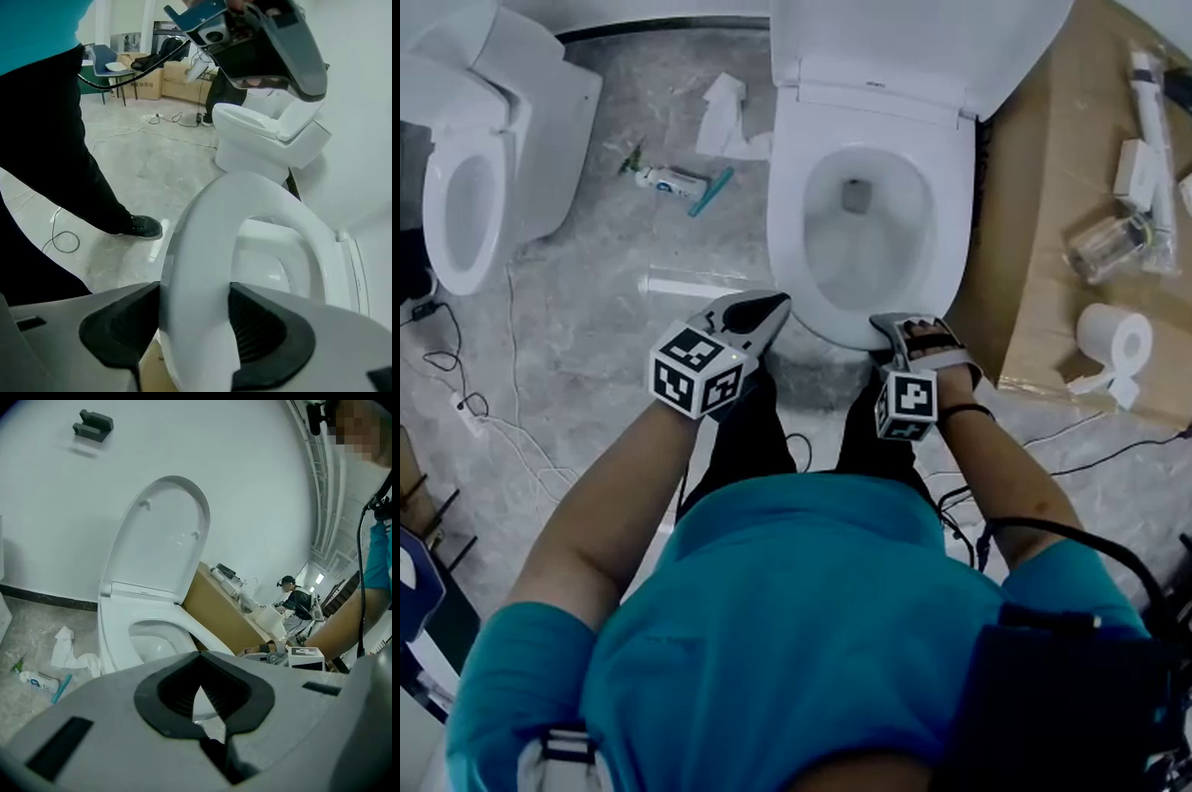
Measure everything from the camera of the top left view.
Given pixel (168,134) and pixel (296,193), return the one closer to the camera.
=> pixel (296,193)
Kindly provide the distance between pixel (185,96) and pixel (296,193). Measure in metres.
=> ~1.98 m
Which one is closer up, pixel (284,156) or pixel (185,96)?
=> pixel (284,156)
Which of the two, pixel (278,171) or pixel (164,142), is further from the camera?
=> pixel (164,142)
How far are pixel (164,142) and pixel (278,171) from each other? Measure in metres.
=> ~0.96 m
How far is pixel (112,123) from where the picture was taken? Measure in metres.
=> ~1.32 m
